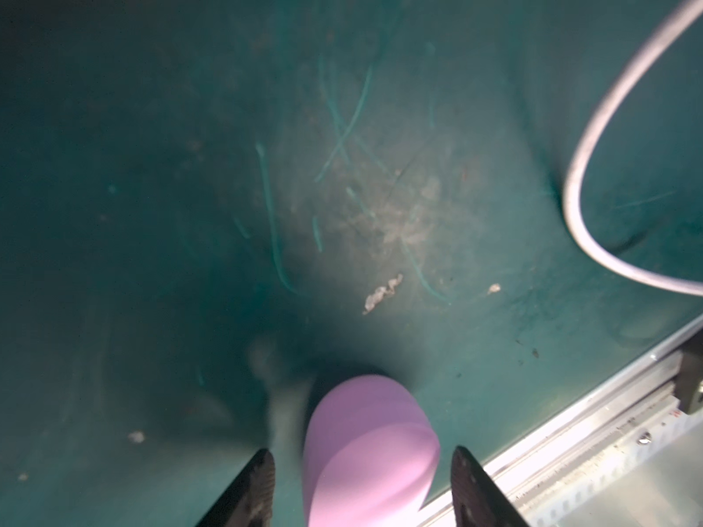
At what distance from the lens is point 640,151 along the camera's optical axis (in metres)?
0.095

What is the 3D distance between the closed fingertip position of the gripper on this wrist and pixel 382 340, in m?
0.035

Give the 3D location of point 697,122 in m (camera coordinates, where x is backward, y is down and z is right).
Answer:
(-0.097, -0.044, 0.115)

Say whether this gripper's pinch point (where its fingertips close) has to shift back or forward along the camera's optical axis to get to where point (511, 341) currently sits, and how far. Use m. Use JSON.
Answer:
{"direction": "forward", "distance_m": 0.023}

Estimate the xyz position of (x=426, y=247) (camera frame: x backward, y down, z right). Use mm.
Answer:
(-87, -4, 22)

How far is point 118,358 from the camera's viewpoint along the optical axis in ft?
0.243

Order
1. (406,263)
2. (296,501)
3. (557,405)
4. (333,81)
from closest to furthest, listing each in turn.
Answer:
(333,81)
(406,263)
(296,501)
(557,405)

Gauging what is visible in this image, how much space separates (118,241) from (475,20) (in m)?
0.090

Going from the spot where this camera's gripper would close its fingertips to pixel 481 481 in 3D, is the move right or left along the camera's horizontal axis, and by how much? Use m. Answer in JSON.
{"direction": "right", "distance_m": 0.030}

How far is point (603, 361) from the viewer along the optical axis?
140mm

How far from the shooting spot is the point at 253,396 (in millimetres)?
90

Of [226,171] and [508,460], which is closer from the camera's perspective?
[226,171]

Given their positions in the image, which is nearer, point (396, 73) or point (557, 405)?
point (396, 73)

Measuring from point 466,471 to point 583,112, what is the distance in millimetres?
99

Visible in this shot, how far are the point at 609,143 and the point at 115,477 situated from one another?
7.01 inches

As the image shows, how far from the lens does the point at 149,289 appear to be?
0.070 metres

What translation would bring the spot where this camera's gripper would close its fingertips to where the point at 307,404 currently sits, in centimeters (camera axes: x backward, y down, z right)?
(-0.6, -1.3, -1.8)

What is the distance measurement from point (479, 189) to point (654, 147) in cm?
6.6

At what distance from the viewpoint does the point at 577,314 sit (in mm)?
119

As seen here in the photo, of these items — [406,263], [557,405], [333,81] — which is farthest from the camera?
[557,405]

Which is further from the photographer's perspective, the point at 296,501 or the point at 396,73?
the point at 296,501

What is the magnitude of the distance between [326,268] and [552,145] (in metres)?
0.073

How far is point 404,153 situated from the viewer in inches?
2.94

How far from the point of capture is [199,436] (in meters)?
0.090

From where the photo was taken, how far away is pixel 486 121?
0.078 metres

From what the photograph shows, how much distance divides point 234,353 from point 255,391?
0.050ft

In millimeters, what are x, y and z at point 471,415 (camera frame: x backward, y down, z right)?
(-126, 64, 54)
